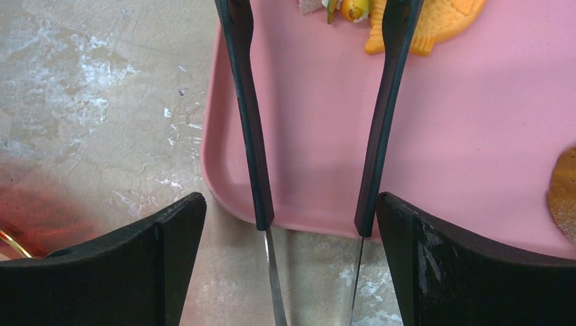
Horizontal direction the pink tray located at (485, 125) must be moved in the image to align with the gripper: left.
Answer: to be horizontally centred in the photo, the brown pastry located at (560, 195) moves left.
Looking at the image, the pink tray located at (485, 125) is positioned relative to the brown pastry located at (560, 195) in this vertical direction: up.
